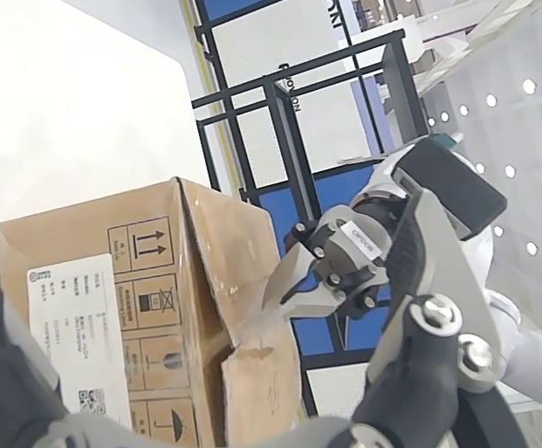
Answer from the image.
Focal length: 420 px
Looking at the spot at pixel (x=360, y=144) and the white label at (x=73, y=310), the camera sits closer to the white label at (x=73, y=310).
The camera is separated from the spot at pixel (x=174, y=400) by 0.25 m.
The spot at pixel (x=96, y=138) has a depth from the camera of 0.46 m.
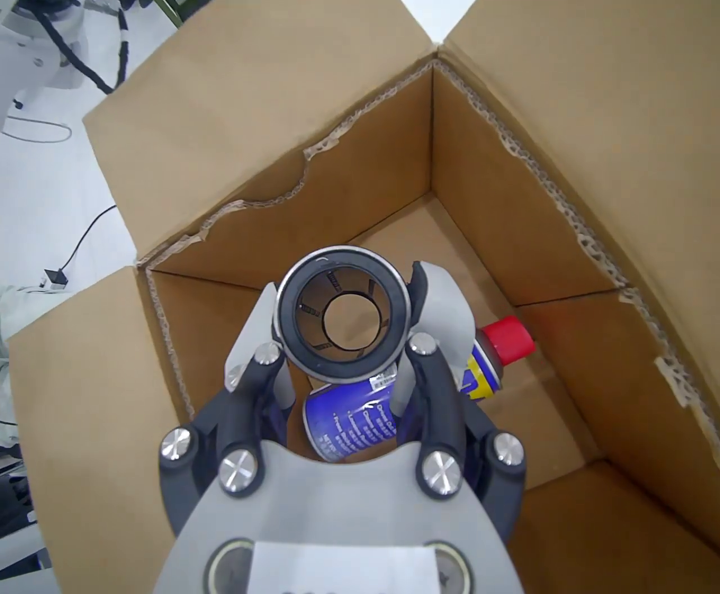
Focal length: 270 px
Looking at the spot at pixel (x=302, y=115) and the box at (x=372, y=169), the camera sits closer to the spot at pixel (x=302, y=115).
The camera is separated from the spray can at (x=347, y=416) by 0.20 m.
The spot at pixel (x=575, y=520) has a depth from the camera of 0.17 m.
